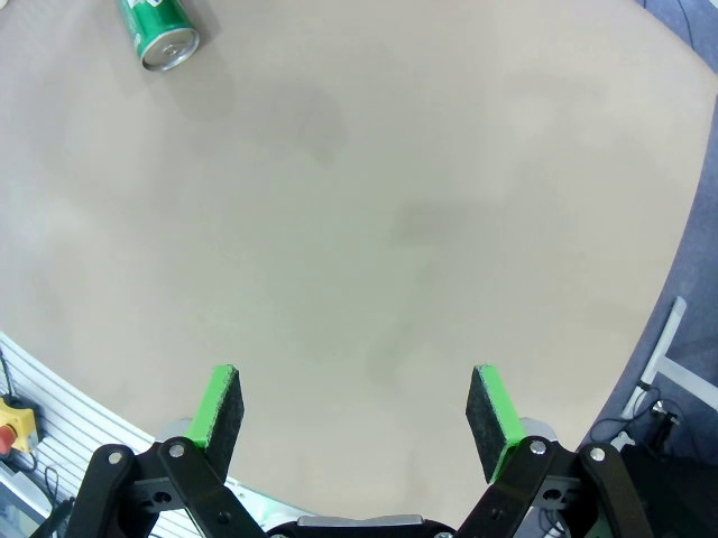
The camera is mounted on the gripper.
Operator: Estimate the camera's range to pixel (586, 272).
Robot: The camera sees pixel (586, 272) at a depth of 32.6 centimetres.
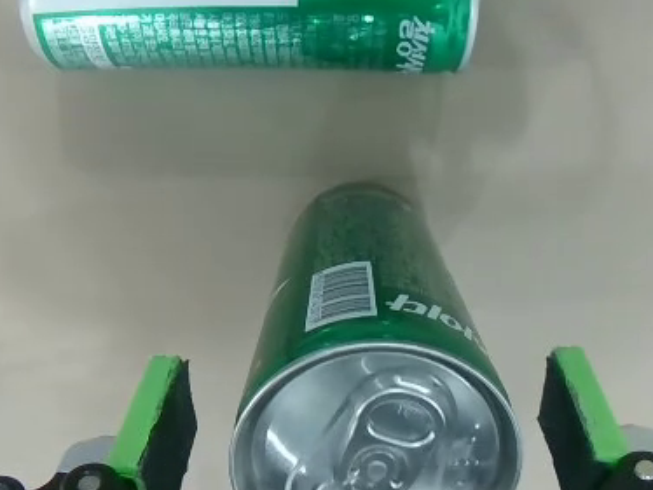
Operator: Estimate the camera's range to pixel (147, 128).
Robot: The camera sees pixel (147, 128) at a depth of 21.8 centimetres.
